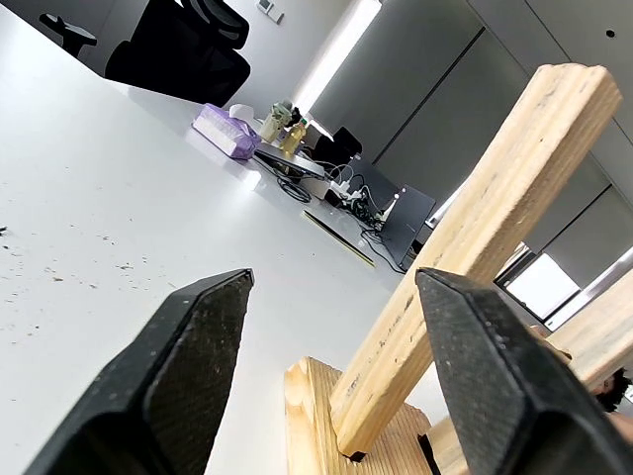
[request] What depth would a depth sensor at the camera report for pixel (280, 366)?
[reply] 22.0 centimeters
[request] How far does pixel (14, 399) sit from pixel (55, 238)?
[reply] 10.3 centimeters
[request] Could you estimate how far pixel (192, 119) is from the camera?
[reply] 64.9 centimeters
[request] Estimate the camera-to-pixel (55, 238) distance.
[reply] 17.7 centimeters
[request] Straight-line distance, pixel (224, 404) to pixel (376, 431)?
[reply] 11.9 centimeters
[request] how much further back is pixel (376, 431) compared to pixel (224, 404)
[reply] 8.9 centimeters
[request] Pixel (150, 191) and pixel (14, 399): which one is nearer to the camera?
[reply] pixel (14, 399)
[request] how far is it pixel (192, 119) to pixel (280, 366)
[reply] 62.7 centimeters
